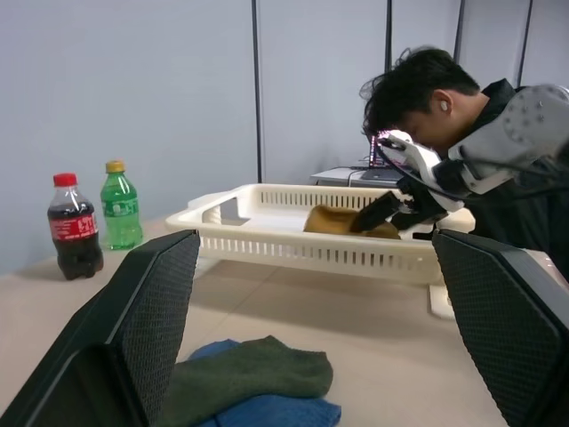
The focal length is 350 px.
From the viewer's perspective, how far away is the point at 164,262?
0.249ft

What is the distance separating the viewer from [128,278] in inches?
2.67

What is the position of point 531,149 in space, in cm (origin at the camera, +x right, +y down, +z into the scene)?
(21.4, -5.9, 30.6)

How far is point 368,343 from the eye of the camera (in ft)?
1.20

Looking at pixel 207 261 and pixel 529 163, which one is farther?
pixel 207 261

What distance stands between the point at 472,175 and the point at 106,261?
22.22 inches

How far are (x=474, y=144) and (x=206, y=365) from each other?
328mm

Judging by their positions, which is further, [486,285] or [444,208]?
[444,208]

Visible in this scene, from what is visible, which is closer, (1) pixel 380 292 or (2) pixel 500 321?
(2) pixel 500 321

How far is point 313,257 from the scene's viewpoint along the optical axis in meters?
0.40

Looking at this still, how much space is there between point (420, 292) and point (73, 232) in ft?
1.62

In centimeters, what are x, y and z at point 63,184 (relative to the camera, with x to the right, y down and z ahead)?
(-32.1, -4.6, 50.1)

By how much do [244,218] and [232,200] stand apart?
41 mm

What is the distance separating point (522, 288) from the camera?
6.5 cm

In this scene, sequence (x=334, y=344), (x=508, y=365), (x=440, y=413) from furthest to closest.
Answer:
(x=334, y=344), (x=440, y=413), (x=508, y=365)

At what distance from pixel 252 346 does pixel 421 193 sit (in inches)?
9.94

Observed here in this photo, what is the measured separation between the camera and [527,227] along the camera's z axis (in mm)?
767

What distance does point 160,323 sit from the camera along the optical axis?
71 mm

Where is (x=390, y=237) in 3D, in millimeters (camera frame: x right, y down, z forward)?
(124, 25, 423)

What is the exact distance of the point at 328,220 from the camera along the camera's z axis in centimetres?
45.3

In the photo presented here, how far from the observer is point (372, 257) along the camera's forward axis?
0.36 m

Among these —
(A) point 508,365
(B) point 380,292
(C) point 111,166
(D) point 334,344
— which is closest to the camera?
(A) point 508,365
